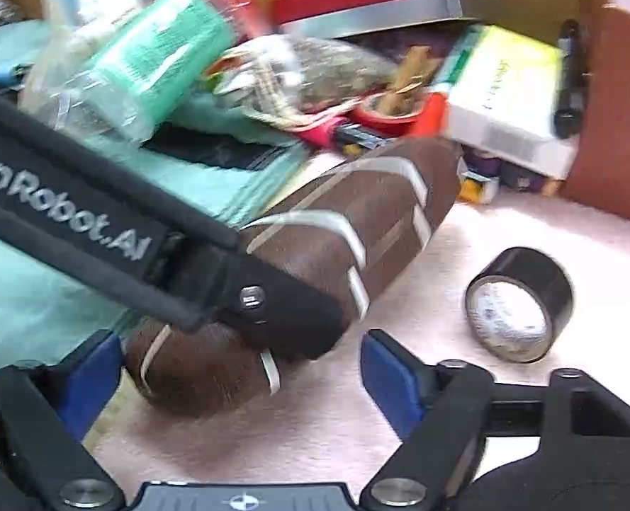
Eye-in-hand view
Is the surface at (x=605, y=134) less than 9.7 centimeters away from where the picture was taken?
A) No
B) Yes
A)
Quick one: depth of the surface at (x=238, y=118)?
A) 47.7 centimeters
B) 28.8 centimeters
B)
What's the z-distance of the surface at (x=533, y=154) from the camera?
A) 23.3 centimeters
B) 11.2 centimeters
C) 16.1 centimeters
A)
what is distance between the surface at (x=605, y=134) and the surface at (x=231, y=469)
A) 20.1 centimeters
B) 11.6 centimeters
A)
